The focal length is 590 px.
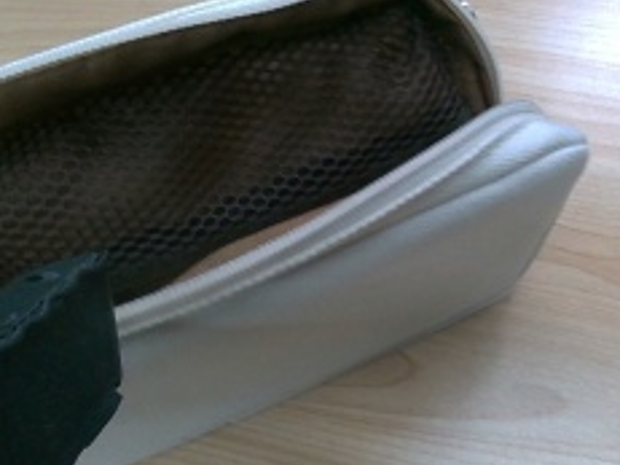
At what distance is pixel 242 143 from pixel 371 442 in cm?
10.4

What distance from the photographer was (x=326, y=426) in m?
0.19

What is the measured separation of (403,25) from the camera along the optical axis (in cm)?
16.2

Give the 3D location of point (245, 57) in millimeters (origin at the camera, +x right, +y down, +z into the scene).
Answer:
(-17, -46, 155)

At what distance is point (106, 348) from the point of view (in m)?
0.08

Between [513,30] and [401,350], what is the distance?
17.4 centimetres

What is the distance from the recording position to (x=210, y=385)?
6.49 inches

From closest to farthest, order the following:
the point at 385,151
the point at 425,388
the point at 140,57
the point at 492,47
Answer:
the point at 140,57
the point at 385,151
the point at 425,388
the point at 492,47

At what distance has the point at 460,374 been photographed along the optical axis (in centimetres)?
19.6

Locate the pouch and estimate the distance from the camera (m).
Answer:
[323, 302], 0.138 m

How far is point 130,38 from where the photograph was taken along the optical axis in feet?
0.46

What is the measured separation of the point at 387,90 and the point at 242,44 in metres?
0.04

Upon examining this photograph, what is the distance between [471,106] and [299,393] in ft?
0.36

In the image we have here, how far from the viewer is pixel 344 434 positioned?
192 millimetres

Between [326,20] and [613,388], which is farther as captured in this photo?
[613,388]

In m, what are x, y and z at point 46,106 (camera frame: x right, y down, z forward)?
(-0.064, -0.031, 0.148)

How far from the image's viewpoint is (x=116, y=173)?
6.23 inches

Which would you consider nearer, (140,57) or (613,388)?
(140,57)
